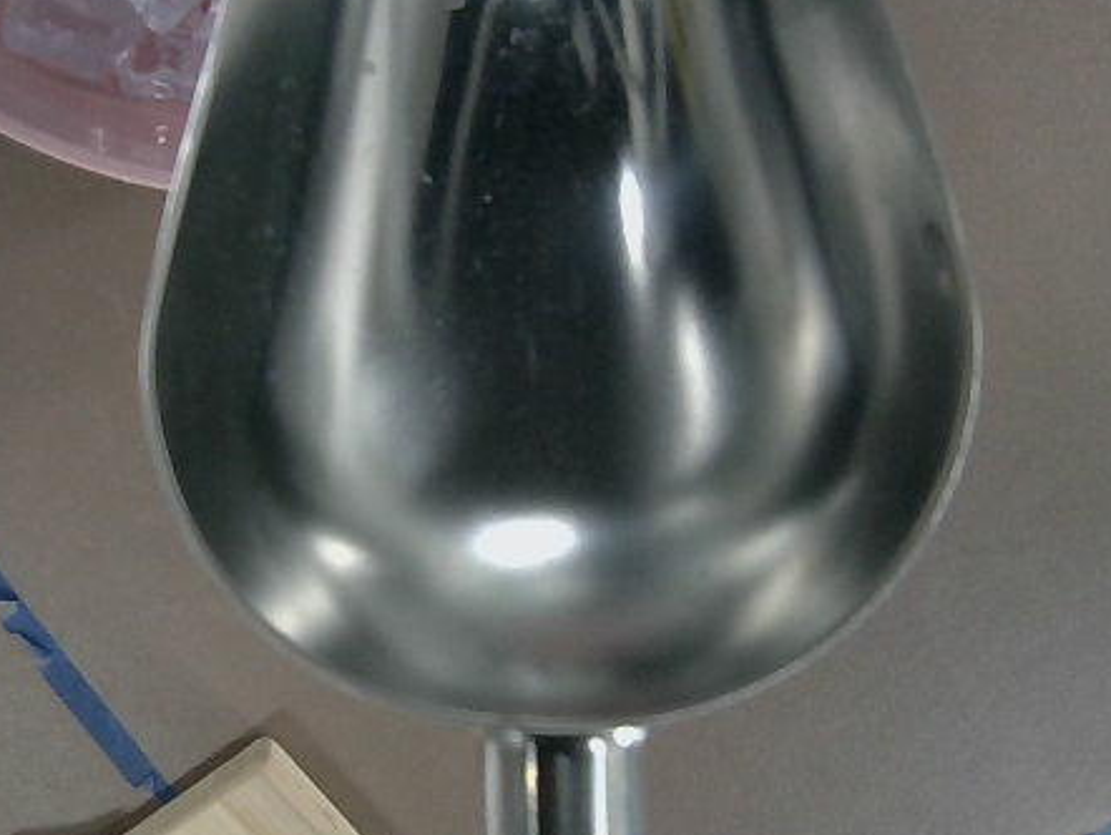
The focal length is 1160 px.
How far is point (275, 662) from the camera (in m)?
0.36
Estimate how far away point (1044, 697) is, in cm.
38.4
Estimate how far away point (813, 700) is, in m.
0.38
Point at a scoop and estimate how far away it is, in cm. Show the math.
Pixel: (561, 330)
Edge pixels: (167, 470), (951, 470)
Size in pixels = 951 - 167 = 784 px
Actual size: about 8.3 cm
Distance = focal length * actual size / size in pixels = 1160 * 8.3 / 784 = 12.3 cm
